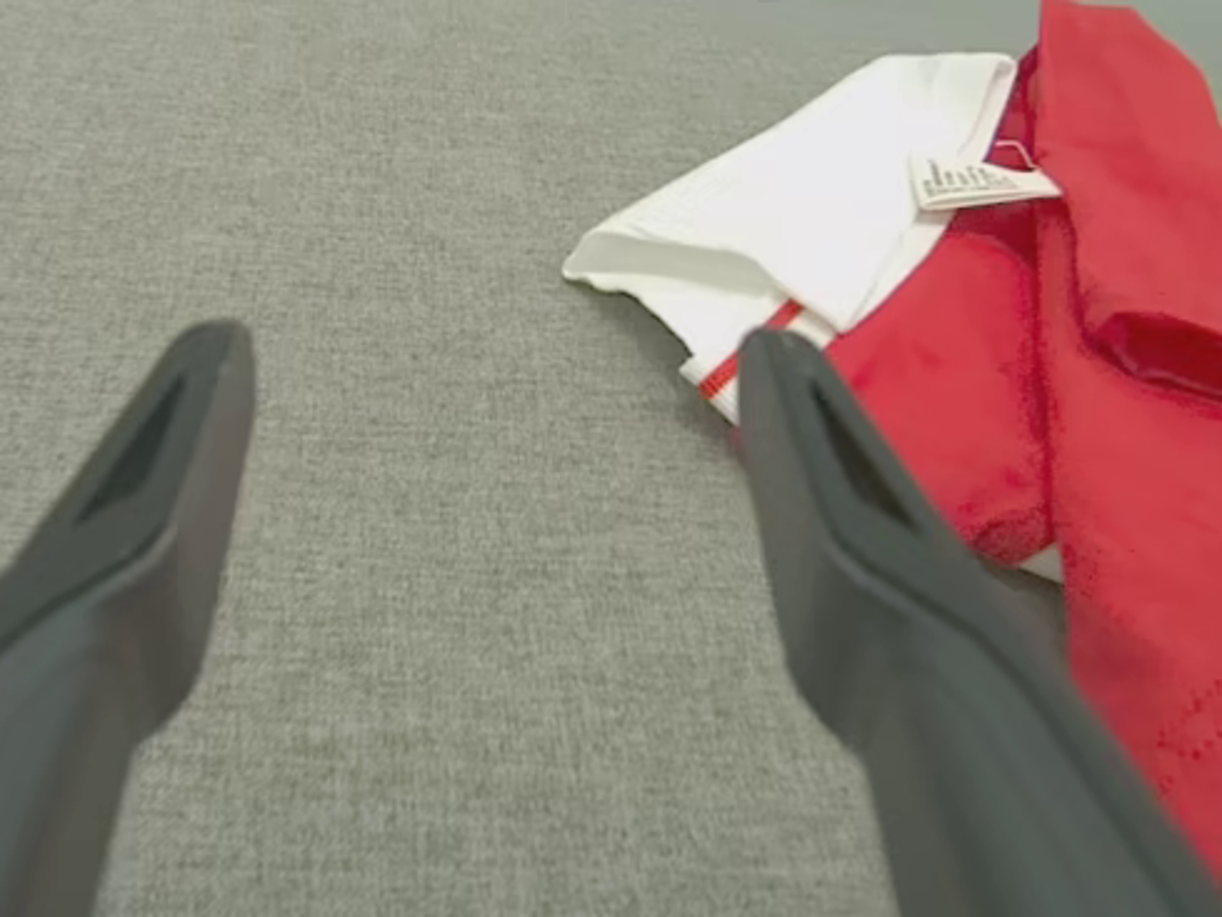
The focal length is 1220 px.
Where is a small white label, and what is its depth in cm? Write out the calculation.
Position in the image: (950, 181)
Opposite edges: (913, 184), (1055, 184)
Size in the image = 1055 - 913 = 142 px
Actual size: about 3.1 cm
Depth = focal length * actual size / size in the image = 1220 * 3.1 / 142 = 26.6 cm
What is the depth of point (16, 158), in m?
0.290
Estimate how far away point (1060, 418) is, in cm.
21.8
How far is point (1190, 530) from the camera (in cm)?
19.7
